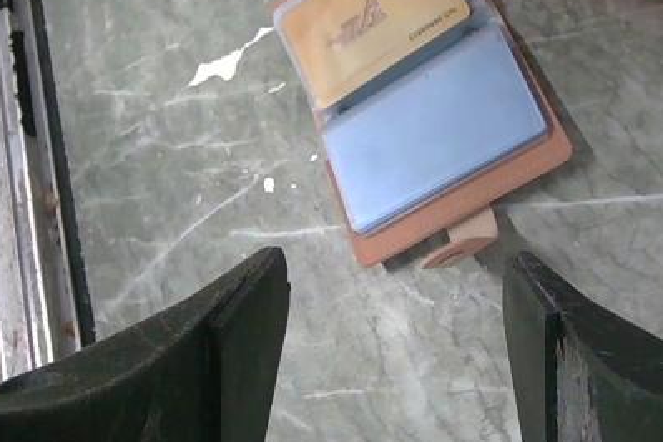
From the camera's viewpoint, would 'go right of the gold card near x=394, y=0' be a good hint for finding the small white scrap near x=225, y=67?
no
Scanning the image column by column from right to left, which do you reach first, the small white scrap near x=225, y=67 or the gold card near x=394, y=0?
the gold card
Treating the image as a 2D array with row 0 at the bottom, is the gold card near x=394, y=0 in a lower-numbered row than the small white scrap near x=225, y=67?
no
